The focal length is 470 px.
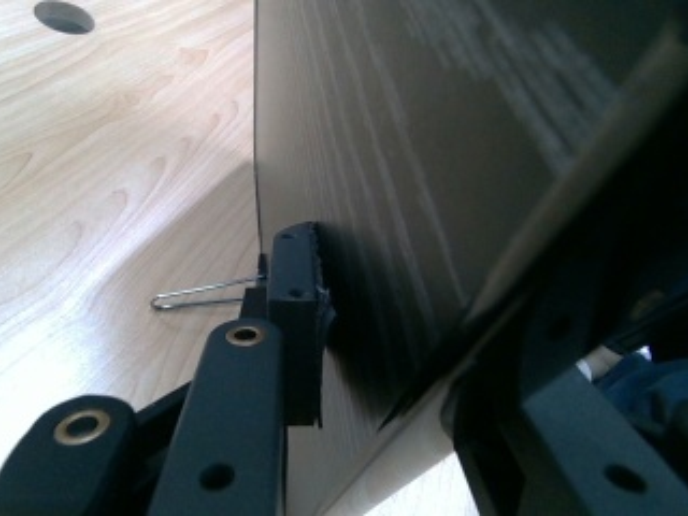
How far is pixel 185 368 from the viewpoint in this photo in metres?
0.269

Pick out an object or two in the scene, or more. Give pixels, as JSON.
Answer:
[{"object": "thin wire clip", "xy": [203, 293]}]

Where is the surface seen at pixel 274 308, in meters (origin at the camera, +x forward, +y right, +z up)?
(0.084, -0.013, -0.009)

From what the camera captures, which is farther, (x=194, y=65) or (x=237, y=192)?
(x=194, y=65)

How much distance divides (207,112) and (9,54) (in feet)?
0.519

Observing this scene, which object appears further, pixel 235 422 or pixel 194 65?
pixel 194 65

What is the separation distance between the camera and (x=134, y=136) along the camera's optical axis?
1.160 feet

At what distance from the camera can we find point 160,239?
0.311m

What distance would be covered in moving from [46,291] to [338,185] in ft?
0.753

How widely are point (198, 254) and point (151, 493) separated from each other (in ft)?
0.893

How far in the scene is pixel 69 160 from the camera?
0.313 meters

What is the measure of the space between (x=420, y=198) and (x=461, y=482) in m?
0.300

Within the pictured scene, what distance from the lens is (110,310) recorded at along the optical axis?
266mm

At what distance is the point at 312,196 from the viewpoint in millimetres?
153

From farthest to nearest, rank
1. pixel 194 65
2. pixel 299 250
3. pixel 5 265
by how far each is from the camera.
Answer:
pixel 194 65 > pixel 5 265 > pixel 299 250

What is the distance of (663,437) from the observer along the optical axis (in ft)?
0.211

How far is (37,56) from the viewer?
0.355 metres

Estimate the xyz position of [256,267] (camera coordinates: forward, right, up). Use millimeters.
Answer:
(336, -64, -7)
